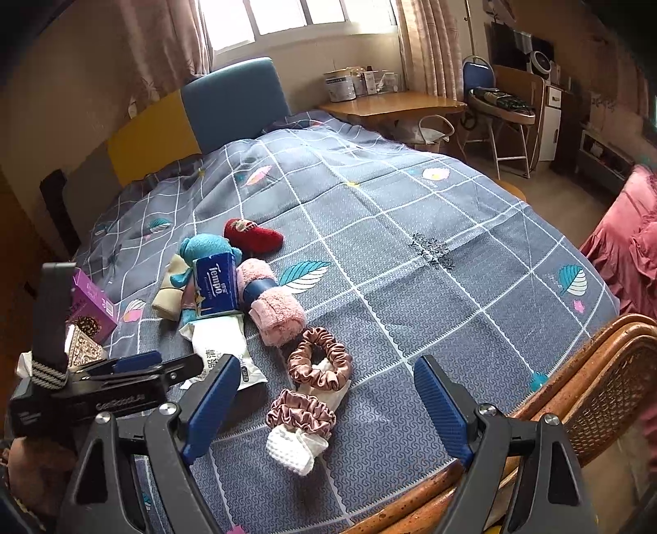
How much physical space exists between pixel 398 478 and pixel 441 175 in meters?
0.484

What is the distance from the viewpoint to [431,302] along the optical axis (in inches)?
10.18

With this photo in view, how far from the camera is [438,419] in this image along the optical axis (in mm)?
83

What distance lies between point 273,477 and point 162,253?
1.539 feet

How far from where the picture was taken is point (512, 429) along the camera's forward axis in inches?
2.28

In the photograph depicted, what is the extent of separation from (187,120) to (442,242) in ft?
3.198

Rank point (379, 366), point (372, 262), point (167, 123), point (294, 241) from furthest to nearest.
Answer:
point (167, 123) → point (294, 241) → point (372, 262) → point (379, 366)

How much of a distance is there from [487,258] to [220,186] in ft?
1.778

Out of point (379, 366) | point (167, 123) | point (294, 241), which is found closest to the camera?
point (379, 366)

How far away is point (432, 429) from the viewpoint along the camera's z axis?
0.174 metres

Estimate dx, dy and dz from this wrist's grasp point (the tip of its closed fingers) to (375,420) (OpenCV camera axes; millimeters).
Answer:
(41, 78, 62)

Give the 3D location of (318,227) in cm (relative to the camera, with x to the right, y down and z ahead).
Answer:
(-1.2, -9.1, 38.2)

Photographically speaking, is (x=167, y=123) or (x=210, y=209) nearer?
(x=210, y=209)

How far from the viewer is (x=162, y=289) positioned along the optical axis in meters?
0.323

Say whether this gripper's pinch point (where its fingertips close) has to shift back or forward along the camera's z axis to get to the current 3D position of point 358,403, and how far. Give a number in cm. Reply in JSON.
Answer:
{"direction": "forward", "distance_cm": 7.7}

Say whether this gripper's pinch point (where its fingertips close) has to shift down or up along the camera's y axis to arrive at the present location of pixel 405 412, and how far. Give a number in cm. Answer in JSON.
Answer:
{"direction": "down", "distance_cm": 7.2}

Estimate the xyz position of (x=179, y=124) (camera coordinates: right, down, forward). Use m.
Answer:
(-0.562, -0.622, 0.694)

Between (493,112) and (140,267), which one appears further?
(493,112)

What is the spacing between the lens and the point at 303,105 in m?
1.033

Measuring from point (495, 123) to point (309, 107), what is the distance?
1.215 metres

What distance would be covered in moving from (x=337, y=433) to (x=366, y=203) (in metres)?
0.335

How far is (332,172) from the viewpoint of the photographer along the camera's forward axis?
1.497 ft

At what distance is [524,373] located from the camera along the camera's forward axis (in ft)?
0.579

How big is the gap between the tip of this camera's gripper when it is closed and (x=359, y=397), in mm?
106

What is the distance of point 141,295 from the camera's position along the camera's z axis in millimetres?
375

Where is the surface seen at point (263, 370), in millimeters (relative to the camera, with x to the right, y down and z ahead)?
(-65, 87, 248)
